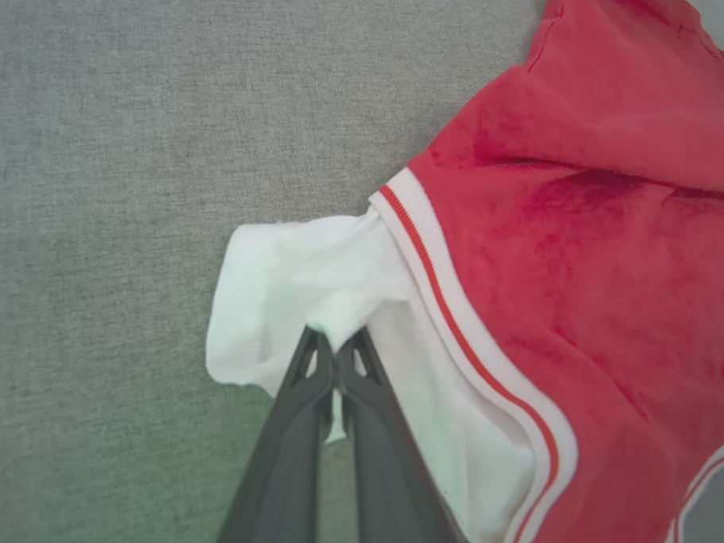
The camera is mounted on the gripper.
- Find the depth of the surface at column 599, row 291.
- 17.5 cm
- Find the depth of the surface at column 287, row 184.
- 14.8 cm
- Find the depth of the surface at column 234, row 132.
- 15.0 cm
- Find the depth of the surface at column 32, row 513.
- 10.1 cm
- Find the depth of the surface at column 450, row 43.
- 19.6 cm
